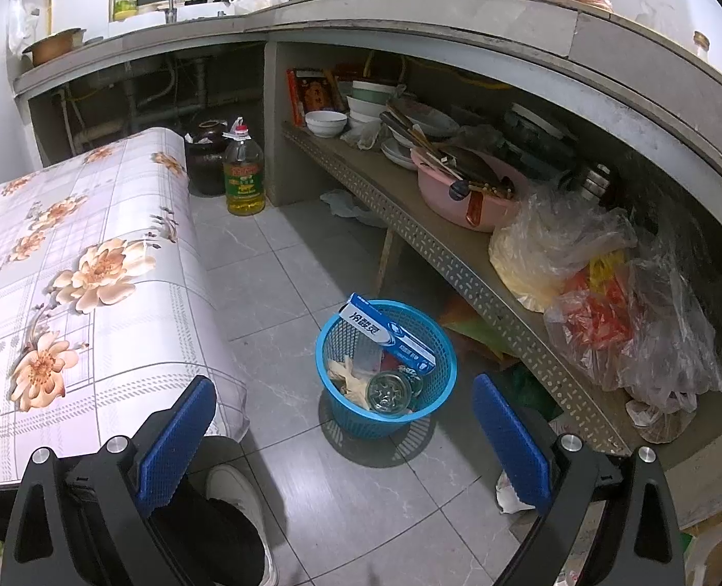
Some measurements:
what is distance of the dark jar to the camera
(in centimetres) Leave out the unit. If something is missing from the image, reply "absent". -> 106.9
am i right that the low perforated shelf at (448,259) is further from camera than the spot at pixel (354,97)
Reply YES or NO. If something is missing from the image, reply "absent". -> NO.
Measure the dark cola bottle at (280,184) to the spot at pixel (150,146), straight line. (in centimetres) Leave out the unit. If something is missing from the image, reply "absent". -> absent
